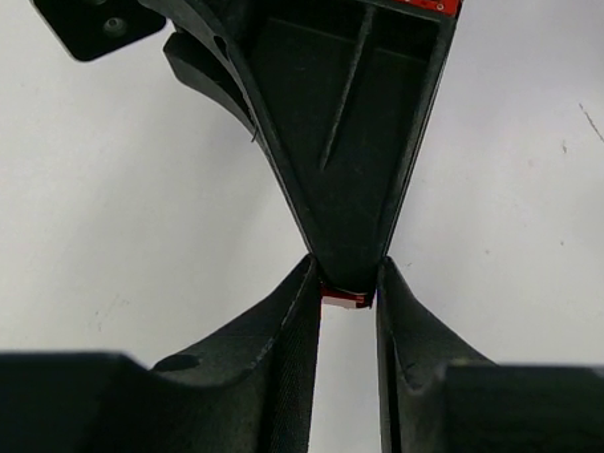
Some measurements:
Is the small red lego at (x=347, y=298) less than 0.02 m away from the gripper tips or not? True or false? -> False
